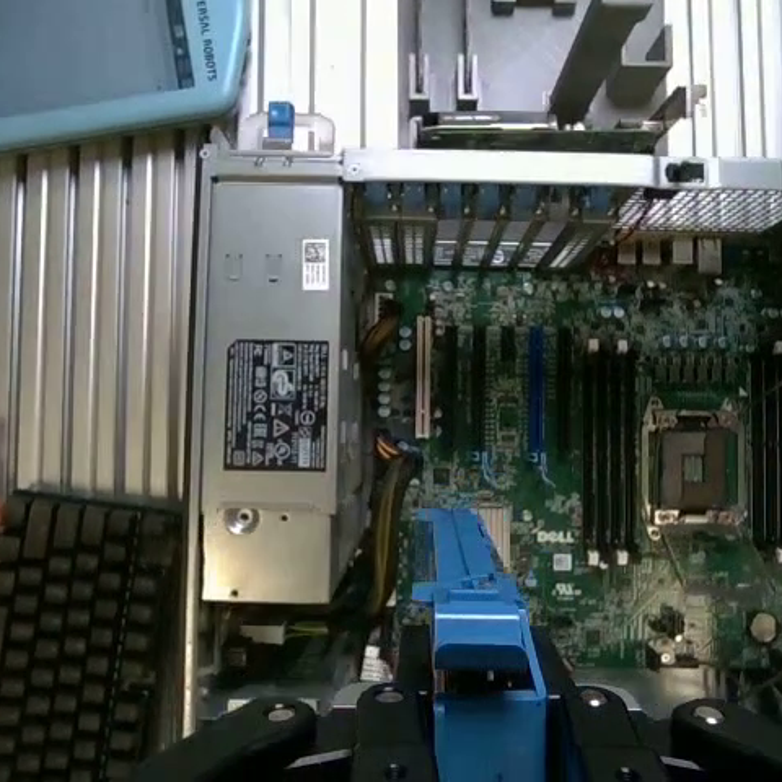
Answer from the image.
<question>The CPU socket seen at column 691, row 455 from the motherboard seen at column 615, row 411, distance, in centimetres? Round it.</question>
<answer>6</answer>
<question>Tell me the distance between the camera and the motherboard seen at column 615, row 411. I need it in centimetres. Round it.</question>
<answer>47</answer>
<question>What's the range from the camera to the black keyboard seen at column 79, row 631, in centimetres? Round it.</question>
<answer>44</answer>
<question>Tell me the width of the CPU socket seen at column 691, row 455 in the real world. I need it in centimetres. Round it.</question>
<answer>7</answer>
